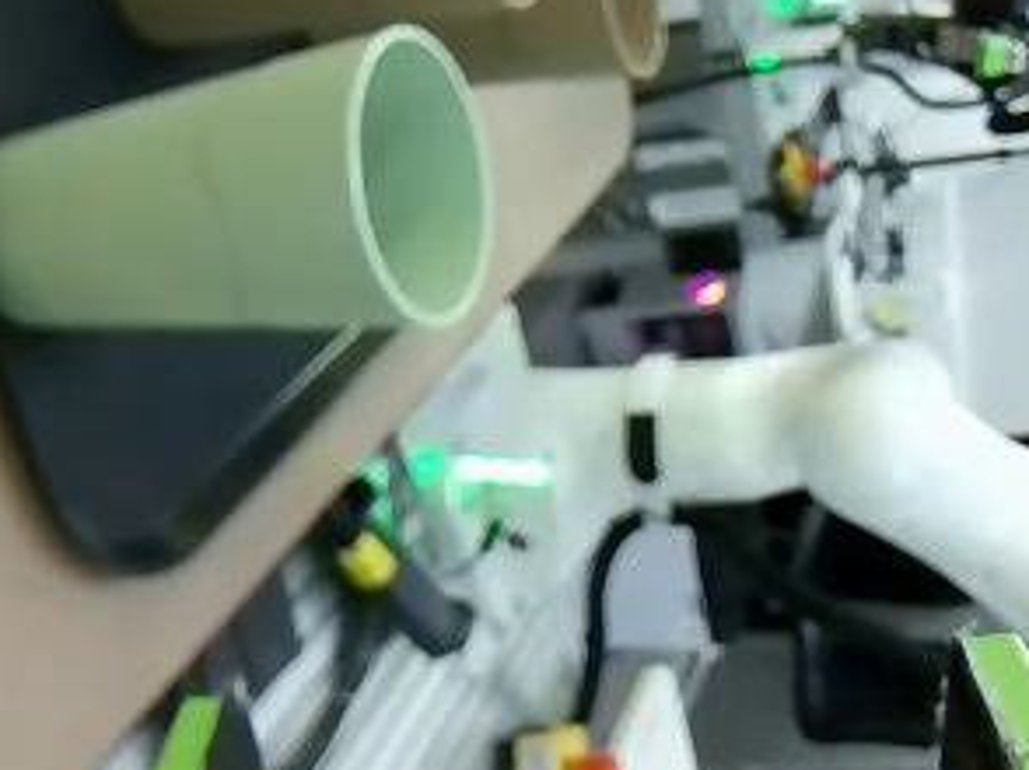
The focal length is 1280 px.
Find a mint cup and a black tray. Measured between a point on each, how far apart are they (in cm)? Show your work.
Mint cup: pixel (302, 190), depth ≈ 33.0 cm
Black tray: pixel (145, 432), depth ≈ 47.4 cm
Gap across the image ≈ 12.3 cm
Depth gap = 47.4 − 33.0 = 14.4 cm
Straight-line distance = √(gap across the image² + depth gap²) = √(12.3² + 14.4²) = 18.9 cm
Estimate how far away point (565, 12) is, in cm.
53.5
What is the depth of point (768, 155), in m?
2.264
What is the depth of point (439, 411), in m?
1.011
